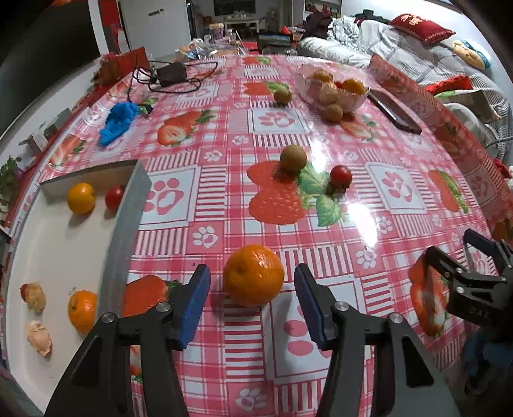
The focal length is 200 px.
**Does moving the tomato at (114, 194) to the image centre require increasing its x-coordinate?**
yes

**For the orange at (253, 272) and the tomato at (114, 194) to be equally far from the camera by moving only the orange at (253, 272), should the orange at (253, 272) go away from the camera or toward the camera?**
away from the camera

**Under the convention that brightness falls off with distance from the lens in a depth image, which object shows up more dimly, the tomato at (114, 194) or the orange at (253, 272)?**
the tomato

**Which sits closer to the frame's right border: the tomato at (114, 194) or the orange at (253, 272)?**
the orange

